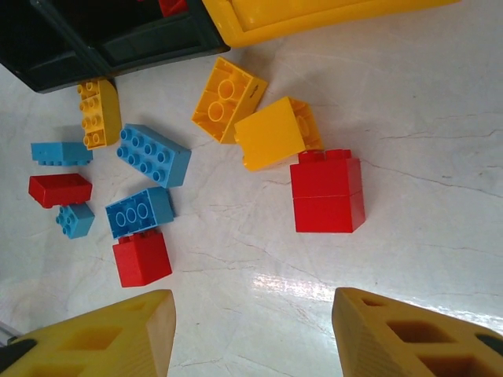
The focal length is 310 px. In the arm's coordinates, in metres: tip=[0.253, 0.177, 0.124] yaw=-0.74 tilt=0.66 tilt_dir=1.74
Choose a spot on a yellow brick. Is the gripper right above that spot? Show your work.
Yellow brick: pixel (275, 132)
Where the gripper would land: (348, 233)
Offset right in the picture ≈ -0.033 m
Offset up in the picture ≈ 0.061 m
Picture right, in the arm's axes = (cos(yaw), sin(yaw)) = (cos(-0.74), sin(-0.74)) = (0.738, -0.674)
Picture up, in the arm's axes = (-sin(yaw), cos(yaw)) = (0.674, 0.738)
Move = offset right * picture right + offset up * picture up = -0.033 * (0.738, -0.674) + 0.061 * (0.674, 0.738) = (0.017, 0.067) m
Goal = tip + move = (0.253, 0.177) + (0.017, 0.067) = (0.270, 0.244) m
Length of the move = sqrt(0.017^2 + 0.067^2) = 0.069 m
Lined up (within 0.02 m)? 0.069 >= 0.02, so no
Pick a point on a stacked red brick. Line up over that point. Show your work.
Stacked red brick: pixel (328, 192)
Where the gripper would land: (348, 233)
Offset right in the picture ≈ -0.003 m
Offset up in the picture ≈ 0.027 m
Picture right, in the arm's axes = (cos(yaw), sin(yaw)) = (cos(-0.74), sin(-0.74)) = (0.738, -0.674)
Picture up, in the arm's axes = (-sin(yaw), cos(yaw)) = (0.674, 0.738)
Move = offset right * picture right + offset up * picture up = -0.003 * (0.738, -0.674) + 0.027 * (0.674, 0.738) = (0.016, 0.022) m
Goal = tip + move = (0.253, 0.177) + (0.016, 0.022) = (0.269, 0.199) m
Length of the move = sqrt(0.016^2 + 0.022^2) = 0.027 m
Already lined up (within 0.02 m)? 0.027 >= 0.02, so no
